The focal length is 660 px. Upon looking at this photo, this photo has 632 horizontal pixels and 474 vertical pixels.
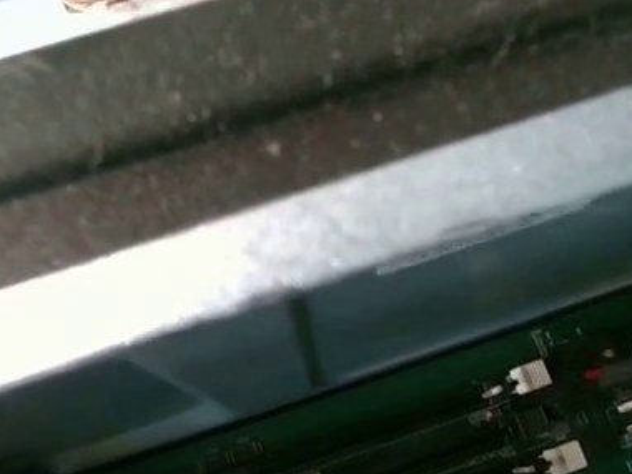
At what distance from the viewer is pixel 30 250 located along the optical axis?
0.117ft

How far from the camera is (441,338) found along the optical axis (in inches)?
6.64

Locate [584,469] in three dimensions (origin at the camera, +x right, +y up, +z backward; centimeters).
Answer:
(6.9, -6.0, -16.7)

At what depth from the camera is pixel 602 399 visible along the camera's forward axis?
0.569 feet

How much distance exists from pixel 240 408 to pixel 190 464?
0.94 inches

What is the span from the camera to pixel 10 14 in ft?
0.817

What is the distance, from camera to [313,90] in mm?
37

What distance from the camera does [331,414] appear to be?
0.176 meters

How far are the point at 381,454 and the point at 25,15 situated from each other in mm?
203

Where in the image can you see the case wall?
(381, 255)

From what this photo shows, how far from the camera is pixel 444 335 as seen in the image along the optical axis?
166 mm

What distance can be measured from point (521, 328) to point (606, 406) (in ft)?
0.098

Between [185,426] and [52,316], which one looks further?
[185,426]

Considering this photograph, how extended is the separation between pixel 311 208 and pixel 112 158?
0.037ft

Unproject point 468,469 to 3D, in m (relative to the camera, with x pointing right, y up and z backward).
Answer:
(0.039, -0.060, -0.167)

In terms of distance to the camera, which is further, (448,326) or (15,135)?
(448,326)

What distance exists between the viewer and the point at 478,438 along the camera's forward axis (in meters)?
0.170
